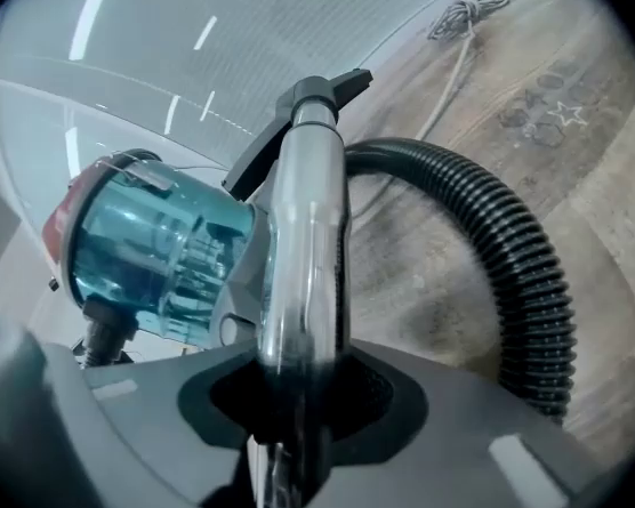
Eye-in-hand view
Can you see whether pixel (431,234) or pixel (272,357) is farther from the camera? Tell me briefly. Pixel (431,234) is deeper.
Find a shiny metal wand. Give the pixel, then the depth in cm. (307,232), 8cm
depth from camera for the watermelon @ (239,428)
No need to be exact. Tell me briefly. I don't see a watermelon.
